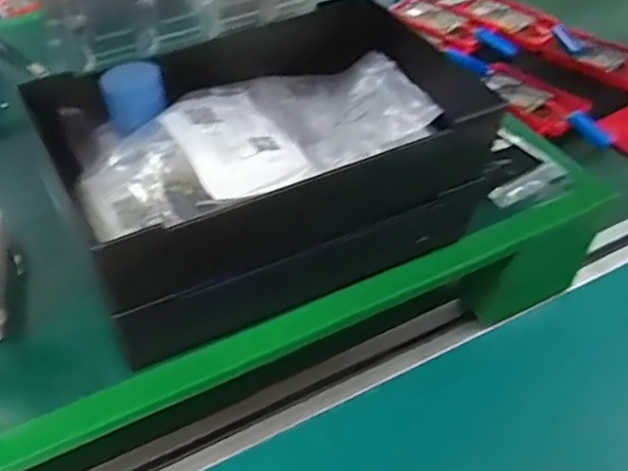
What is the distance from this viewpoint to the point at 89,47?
435 millimetres

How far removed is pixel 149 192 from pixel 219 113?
0.08 m

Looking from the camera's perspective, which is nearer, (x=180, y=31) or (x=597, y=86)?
(x=180, y=31)

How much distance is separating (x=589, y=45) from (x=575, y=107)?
0.393 ft

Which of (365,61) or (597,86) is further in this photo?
(597,86)

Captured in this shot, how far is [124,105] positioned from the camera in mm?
428

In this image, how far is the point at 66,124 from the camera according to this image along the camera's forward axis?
43.2 cm

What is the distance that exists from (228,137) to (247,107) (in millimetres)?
48

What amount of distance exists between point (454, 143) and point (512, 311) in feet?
0.76

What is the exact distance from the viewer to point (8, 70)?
641mm

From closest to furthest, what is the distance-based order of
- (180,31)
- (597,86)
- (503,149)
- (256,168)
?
(256,168) → (180,31) → (503,149) → (597,86)

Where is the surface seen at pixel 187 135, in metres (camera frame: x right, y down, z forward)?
(-0.076, -0.058, 0.403)

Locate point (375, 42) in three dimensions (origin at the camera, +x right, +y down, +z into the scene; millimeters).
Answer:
(39, -129, 487)

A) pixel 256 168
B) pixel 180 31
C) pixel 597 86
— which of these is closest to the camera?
pixel 256 168

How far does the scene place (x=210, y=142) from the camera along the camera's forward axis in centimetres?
40.3

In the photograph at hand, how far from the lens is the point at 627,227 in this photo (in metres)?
0.64

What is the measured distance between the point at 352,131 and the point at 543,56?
0.51 meters

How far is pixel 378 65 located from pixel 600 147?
1.248 feet

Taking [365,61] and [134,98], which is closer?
[134,98]

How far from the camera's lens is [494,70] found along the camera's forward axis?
81.0 cm

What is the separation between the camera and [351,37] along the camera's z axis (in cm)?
50.4

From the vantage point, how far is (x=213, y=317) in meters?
0.42

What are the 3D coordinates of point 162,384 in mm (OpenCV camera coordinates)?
(-109, 106, 461)
